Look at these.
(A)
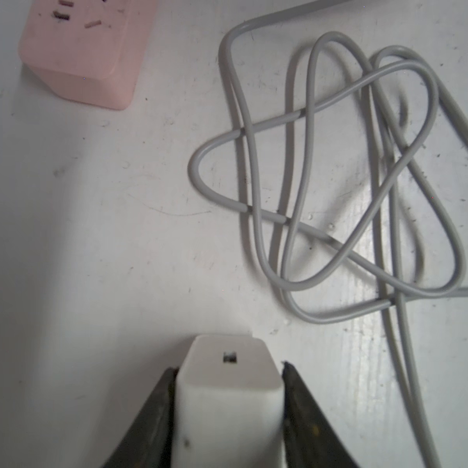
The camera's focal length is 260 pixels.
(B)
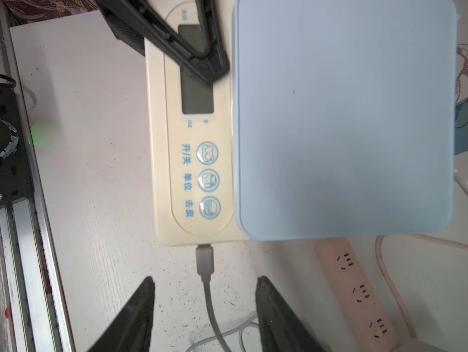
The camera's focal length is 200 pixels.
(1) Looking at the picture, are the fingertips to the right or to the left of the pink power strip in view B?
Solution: left
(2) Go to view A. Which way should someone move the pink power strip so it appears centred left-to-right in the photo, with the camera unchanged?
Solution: right
